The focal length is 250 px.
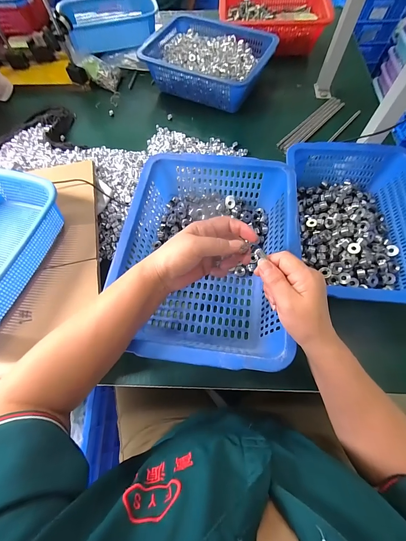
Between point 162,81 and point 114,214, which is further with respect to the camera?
point 162,81

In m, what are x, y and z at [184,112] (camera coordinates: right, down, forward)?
(-0.050, -0.442, 0.693)

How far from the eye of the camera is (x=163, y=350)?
13.03 inches

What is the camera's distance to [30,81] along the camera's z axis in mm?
747

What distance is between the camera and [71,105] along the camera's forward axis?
0.772 metres

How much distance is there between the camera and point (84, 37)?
702 millimetres

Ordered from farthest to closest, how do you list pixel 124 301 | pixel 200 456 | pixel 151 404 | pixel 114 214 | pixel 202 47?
pixel 202 47 → pixel 151 404 → pixel 114 214 → pixel 124 301 → pixel 200 456

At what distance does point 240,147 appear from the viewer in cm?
61.3

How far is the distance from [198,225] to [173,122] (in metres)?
0.516

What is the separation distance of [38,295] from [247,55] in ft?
2.472

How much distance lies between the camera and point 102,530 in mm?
169

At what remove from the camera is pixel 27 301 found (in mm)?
401

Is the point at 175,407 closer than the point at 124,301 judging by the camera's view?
No

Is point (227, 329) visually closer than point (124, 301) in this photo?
No

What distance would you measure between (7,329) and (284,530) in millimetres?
429

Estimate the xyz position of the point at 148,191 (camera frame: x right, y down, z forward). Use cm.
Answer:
(-9.9, -14.3, 45.1)

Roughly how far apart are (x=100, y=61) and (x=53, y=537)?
3.148 feet

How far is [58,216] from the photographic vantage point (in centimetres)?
44.1

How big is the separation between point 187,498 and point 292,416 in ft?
1.274

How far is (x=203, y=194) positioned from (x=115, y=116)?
0.410m

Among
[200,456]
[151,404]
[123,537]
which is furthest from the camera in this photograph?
[151,404]

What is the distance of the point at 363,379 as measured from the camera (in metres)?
0.294

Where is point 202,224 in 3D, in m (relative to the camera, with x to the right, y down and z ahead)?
(-0.001, -0.058, 0.313)
